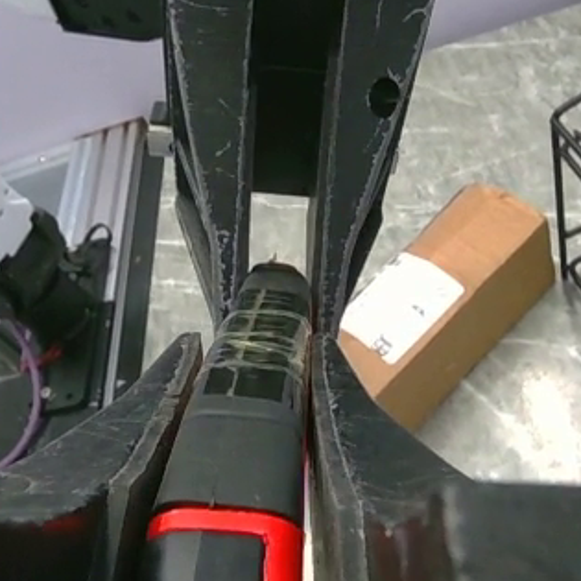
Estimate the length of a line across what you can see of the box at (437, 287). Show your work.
Real size ≈ 9.9 cm
Edges: (403, 255), (497, 344)
Apparent size = sqrt((497 - 403)^2 + (344 - 255)^2) = 129 px
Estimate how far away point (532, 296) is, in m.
0.547
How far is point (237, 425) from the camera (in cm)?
10.1
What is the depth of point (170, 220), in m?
0.770
